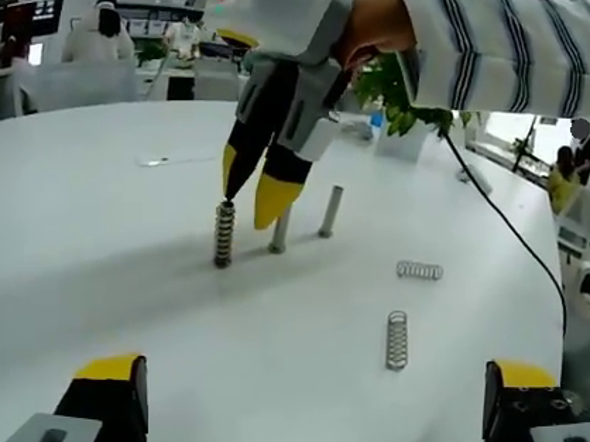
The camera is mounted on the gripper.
Please estimate how far the spring at <223, 235> lies from the surface at <394, 341>. Give it in inches. Just the number.
6.2

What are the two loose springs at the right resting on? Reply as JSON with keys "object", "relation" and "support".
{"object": "two loose springs", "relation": "on", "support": "white table"}

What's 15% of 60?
9

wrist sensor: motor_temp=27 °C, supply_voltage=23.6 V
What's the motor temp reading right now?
The motor temperature is 27 °C.

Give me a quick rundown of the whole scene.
A gripper with black and yellow fingers is reaching down over a white table, with a striped sleeve and a hand behind it. On the table are some metal coil springs and upright metal pins, one of them with a spring around it. Behind the table is a bright room with people, chairs and green plants.

